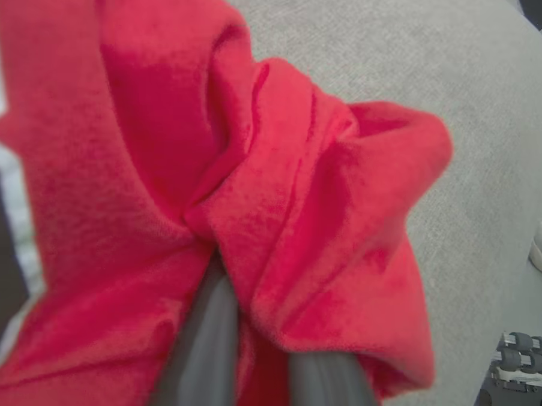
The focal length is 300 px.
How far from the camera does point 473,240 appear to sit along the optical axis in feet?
0.605

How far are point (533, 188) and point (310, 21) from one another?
204 millimetres

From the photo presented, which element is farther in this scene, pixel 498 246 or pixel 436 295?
pixel 498 246

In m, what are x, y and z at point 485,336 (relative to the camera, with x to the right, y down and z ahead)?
(0.116, 0.073, 0.167)

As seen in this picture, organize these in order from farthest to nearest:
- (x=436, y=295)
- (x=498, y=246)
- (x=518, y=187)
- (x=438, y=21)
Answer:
(x=438, y=21), (x=518, y=187), (x=498, y=246), (x=436, y=295)

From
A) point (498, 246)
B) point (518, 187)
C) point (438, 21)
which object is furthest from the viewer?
point (438, 21)

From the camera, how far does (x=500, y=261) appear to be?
18.9 centimetres

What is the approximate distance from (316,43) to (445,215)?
132 mm

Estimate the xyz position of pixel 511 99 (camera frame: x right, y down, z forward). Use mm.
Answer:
(195, -85, 244)

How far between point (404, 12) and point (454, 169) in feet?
0.453

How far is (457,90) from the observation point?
0.223 meters

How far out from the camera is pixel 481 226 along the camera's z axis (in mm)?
191

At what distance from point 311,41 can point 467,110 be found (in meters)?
0.127

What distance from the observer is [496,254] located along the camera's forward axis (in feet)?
0.622

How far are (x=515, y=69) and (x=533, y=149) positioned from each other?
78mm

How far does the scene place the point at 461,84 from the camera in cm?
22.7

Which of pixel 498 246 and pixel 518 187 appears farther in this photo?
pixel 518 187

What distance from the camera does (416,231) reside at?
166mm

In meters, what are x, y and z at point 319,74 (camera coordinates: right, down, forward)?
(0.029, -0.078, 0.177)

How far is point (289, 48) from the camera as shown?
17.6 cm

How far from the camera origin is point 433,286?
16.0 cm

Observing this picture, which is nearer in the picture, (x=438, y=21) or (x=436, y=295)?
(x=436, y=295)

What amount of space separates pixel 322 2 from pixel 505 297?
227mm
